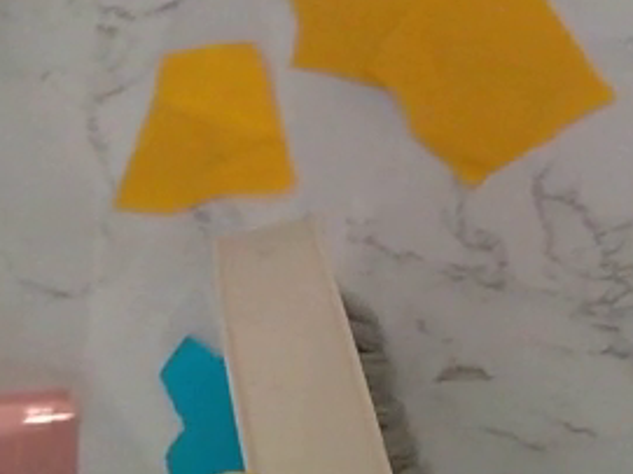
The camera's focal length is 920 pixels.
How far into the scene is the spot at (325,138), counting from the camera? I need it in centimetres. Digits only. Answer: 27.5
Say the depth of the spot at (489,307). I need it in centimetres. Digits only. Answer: 25.4
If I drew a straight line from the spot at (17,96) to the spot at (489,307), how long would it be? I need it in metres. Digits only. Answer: 0.159
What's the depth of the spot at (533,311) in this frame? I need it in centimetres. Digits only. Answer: 25.2
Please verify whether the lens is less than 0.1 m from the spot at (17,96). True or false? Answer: False
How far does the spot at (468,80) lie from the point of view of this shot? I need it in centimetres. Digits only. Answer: 27.5
